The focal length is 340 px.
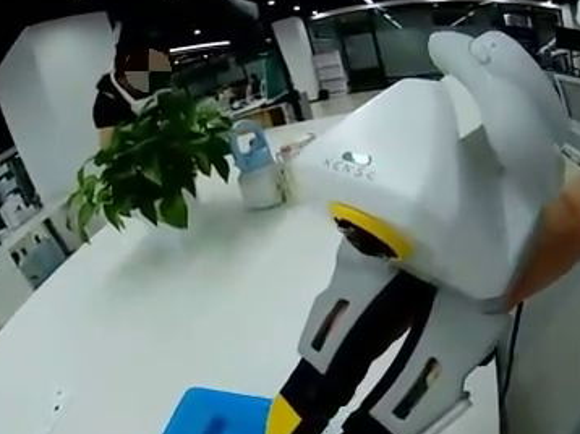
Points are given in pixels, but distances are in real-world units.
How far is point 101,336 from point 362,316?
55.1 centimetres

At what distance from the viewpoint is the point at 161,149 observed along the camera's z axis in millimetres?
594

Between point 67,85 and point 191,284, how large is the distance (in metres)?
2.572

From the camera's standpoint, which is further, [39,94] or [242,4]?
[39,94]

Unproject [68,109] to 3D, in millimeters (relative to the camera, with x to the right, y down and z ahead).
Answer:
(-1718, -956, 2227)

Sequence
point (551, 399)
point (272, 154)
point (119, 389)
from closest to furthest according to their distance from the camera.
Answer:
point (551, 399) < point (119, 389) < point (272, 154)

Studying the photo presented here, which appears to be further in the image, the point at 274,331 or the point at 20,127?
the point at 20,127

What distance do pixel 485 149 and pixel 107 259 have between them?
0.909 m

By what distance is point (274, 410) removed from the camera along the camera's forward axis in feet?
0.471

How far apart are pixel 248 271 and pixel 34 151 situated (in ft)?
9.488

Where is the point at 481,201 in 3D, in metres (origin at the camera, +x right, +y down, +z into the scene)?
(0.048, -0.006, 0.077)

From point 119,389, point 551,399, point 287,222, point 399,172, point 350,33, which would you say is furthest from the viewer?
point 350,33

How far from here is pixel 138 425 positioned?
0.328 m

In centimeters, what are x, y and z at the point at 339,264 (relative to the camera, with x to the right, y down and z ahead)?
(2.2, 2.1, 15.2)

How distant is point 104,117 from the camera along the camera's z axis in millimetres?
1199

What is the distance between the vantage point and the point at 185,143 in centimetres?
62.2

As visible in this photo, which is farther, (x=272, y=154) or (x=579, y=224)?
(x=272, y=154)

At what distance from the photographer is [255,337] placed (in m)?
0.419

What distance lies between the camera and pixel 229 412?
11.68 inches

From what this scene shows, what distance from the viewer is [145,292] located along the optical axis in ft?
1.974

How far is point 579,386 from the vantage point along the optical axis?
21.5cm

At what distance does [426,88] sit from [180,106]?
0.643 m

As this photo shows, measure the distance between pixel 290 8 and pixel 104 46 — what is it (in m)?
3.146
